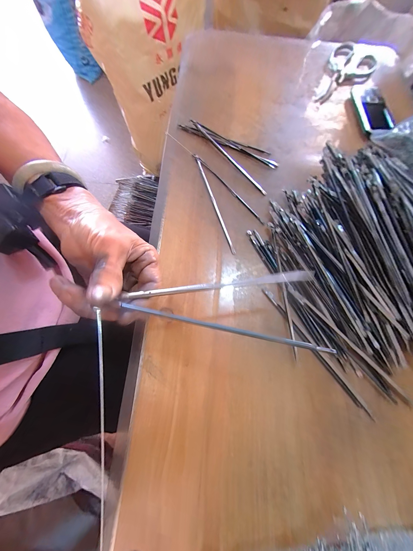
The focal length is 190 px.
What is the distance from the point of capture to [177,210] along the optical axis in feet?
0.937

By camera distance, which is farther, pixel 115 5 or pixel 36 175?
pixel 115 5

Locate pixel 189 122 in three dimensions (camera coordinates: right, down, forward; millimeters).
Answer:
(-29, -266, 325)

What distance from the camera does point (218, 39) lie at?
42.1cm

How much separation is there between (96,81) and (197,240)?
1731 mm

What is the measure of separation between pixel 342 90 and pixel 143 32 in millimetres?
591

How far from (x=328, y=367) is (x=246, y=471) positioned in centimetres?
14.4

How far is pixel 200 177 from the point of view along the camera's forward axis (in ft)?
0.995

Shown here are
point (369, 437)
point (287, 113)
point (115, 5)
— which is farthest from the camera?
point (115, 5)

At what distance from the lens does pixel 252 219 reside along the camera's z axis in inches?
11.24

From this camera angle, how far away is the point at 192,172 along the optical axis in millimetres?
308

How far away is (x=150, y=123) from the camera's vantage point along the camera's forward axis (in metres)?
0.687

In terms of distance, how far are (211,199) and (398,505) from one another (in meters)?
0.411

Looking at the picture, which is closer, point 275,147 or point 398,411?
point 398,411

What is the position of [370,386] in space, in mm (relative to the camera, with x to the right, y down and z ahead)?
(194, 131, 221)

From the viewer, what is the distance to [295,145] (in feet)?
1.103

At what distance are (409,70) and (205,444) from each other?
3.157 ft

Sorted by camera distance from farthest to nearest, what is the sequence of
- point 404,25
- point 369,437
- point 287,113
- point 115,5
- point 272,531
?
point 404,25
point 115,5
point 287,113
point 369,437
point 272,531

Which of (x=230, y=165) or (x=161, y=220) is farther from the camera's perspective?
(x=230, y=165)

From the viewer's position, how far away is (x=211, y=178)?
30.5 centimetres

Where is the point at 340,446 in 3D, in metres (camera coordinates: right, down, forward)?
(0.146, 0.186, 0.204)

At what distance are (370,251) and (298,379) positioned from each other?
0.578ft

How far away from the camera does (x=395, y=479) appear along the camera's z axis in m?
0.197
